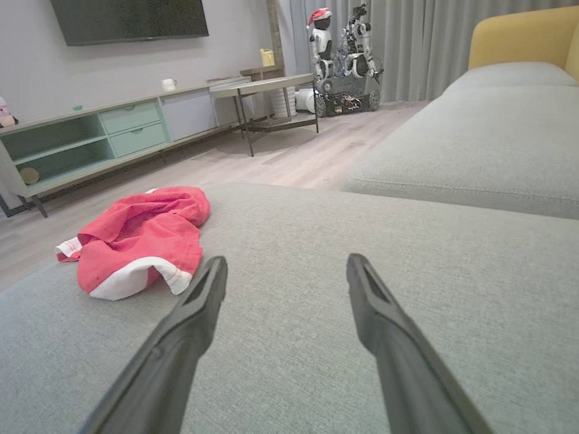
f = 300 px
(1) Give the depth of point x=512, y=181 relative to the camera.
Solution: The depth is 0.484 meters.
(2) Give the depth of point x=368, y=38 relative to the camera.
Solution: The depth is 3.143 meters.
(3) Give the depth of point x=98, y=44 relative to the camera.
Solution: The depth is 2.049 meters.
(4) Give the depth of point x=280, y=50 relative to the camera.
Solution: The depth is 3.331 meters.
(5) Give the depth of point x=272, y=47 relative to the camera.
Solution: The depth is 3.324 meters.
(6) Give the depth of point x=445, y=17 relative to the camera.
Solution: The depth is 3.022 meters.
